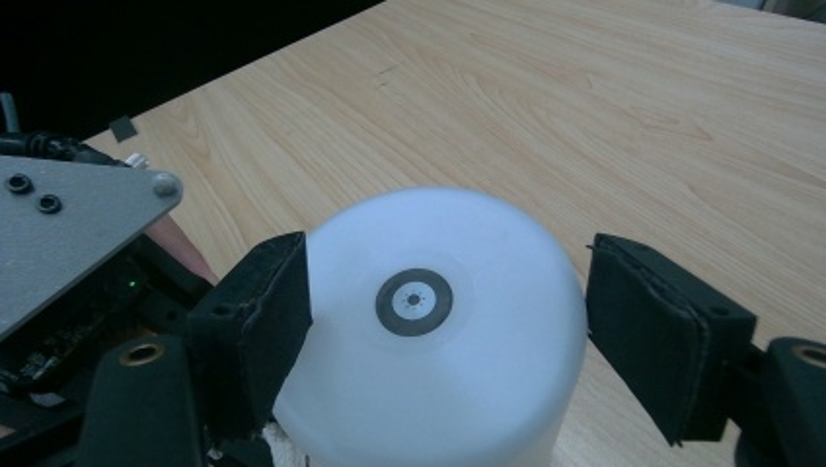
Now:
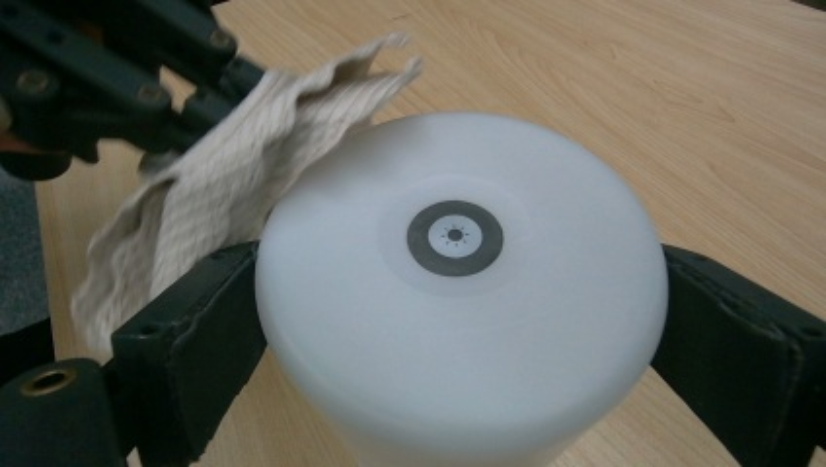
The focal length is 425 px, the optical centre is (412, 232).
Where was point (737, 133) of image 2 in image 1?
[715, 151]
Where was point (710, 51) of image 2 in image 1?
[684, 70]
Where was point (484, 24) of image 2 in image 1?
[465, 68]
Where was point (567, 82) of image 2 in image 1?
[547, 117]
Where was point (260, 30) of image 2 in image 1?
[259, 97]
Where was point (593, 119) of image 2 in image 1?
[574, 152]
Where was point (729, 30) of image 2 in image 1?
[702, 47]
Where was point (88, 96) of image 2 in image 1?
moved
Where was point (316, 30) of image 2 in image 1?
[310, 92]
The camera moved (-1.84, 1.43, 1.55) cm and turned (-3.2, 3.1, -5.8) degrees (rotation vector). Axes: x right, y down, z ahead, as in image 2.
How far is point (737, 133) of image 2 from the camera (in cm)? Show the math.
Same point in image 1: (715, 151)
Lens distortion: small
Corrected for the turn = (715, 151) rotated by (3.2, -3.1, 5.8) degrees = (692, 159)
Disparity in x = 692 - 737 = -45 px
Pixels from centre = 692 - 412 = 280 px
Depth = (focal length * move right - pixels from centre * move ahead) / disparity = (425 * (-1.84) - 280 * 1.55) / (-45) = (-782 - 434) / (-45) = -1216 / (-45) = 27.0 cm
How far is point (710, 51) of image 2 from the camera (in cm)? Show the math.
Same point in image 1: (684, 70)
Lens distortion: small
Corrected for the turn = (684, 70) rotated by (3.2, -3.1, 5.8) degrees = (674, 75)
Disparity in x = 674 - 710 = -36 px
Pixels from centre = 674 - 412 = 262 px
Depth = (focal length * move right - pixels from centre * move ahead) / disparity = (425 * (-1.84) - 262 * 1.55) / (-36) = (-782 - 406.1) / (-36) = -1188.1 / (-36) = 33.0 cm
